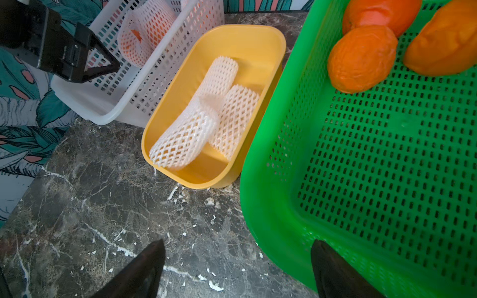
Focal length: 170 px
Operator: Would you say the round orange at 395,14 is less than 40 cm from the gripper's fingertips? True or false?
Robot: True
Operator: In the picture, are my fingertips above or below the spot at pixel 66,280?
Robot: The fingertips appear above the spot at pixel 66,280 in the picture.
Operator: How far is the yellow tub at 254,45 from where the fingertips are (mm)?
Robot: 289 mm in a straight line.
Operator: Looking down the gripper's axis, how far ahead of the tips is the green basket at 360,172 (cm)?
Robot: 11.0 cm along the approach axis.
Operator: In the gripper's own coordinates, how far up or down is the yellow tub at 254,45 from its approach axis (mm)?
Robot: Shift 114 mm up.
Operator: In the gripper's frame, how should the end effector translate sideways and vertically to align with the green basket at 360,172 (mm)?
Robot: You'd move 149 mm right and 22 mm down.
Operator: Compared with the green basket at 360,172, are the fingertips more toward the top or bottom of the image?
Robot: The fingertips are nearer the bottom of the image than the green basket at 360,172.
